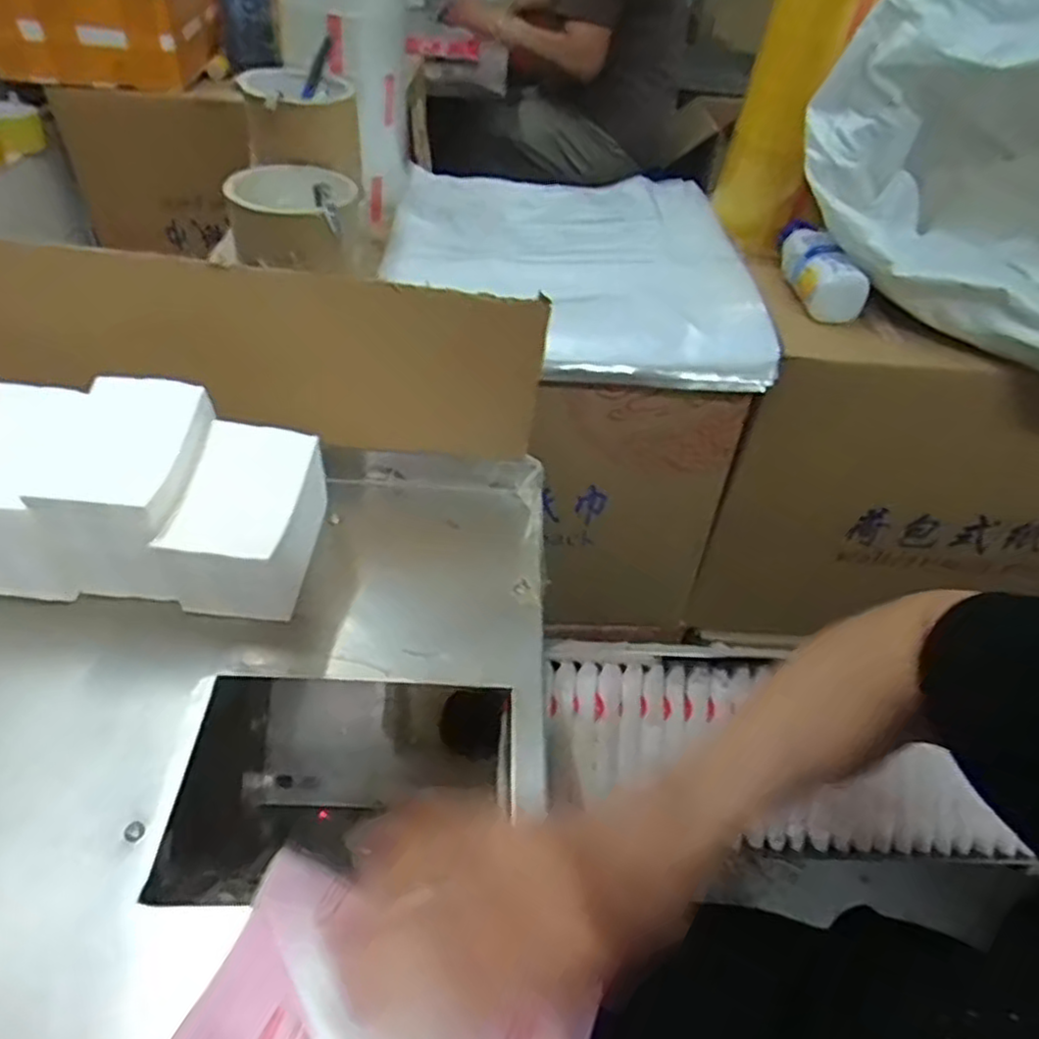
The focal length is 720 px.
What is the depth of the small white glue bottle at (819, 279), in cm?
67.8
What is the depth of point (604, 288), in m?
0.694
